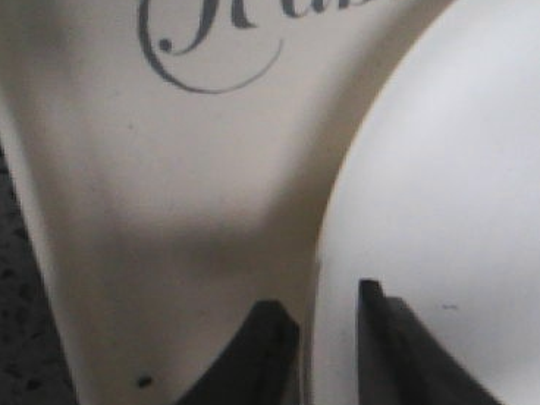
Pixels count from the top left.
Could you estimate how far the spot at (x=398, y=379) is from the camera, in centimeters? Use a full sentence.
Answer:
From the viewpoint of this photo, the spot at (x=398, y=379) is 10.1 cm away.
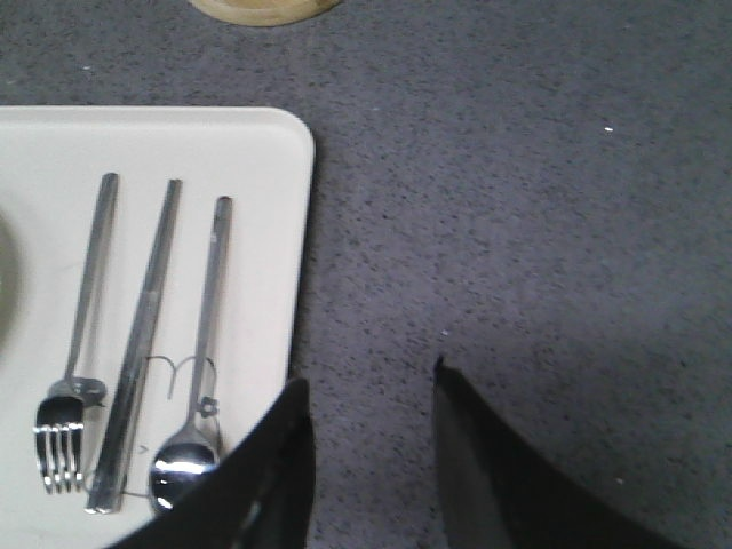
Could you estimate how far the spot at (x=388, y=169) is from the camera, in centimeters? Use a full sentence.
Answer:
From the viewpoint of this photo, the spot at (x=388, y=169) is 34.8 cm away.
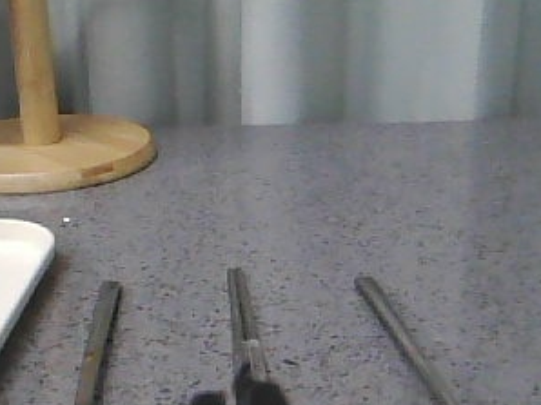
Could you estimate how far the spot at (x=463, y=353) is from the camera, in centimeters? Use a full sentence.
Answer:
From the viewpoint of this photo, the spot at (x=463, y=353) is 35.1 cm away.
